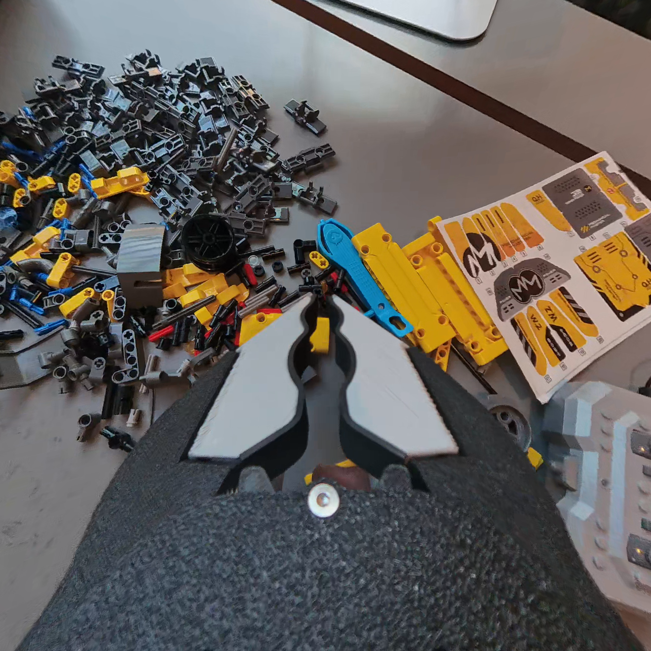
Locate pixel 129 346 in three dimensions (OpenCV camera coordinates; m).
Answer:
(-0.121, 0.013, 0.169)

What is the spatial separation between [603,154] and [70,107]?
1.393ft

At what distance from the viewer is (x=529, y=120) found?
0.23 metres

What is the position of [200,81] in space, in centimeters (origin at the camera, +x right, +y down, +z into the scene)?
(-10.1, -19.7, 22.0)

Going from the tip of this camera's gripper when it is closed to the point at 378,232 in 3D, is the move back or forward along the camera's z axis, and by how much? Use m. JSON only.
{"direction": "forward", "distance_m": 0.029}

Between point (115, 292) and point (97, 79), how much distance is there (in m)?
0.18

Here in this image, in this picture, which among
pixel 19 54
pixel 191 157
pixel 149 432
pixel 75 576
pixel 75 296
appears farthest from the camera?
pixel 19 54

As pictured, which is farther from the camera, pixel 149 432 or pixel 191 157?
pixel 191 157

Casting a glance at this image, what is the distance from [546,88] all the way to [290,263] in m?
0.28

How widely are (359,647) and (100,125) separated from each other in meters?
0.31

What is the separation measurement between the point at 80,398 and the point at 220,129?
21.3 cm

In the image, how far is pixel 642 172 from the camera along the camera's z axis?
22.7 centimetres

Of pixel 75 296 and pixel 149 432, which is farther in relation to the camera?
pixel 75 296

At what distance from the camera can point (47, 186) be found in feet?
0.62

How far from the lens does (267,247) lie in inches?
7.48

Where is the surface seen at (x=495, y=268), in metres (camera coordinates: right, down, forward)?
(0.116, -0.039, 0.186)

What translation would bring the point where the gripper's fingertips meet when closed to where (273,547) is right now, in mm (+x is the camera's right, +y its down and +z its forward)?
(-8, 51, -107)

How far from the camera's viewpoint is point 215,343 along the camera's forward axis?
6.80 inches

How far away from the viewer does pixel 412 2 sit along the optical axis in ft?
0.83

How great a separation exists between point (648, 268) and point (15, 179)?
46.2 centimetres

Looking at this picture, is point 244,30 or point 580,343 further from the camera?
point 244,30

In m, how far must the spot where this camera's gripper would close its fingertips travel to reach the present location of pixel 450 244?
0.09

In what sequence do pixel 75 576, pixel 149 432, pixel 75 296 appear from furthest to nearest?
pixel 75 296 > pixel 149 432 > pixel 75 576

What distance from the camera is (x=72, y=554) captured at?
0.484ft

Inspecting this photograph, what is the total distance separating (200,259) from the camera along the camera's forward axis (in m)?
0.16

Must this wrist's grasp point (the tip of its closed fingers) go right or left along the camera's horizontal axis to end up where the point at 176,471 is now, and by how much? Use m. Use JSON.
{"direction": "left", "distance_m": 0.032}

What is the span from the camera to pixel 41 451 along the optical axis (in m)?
0.16
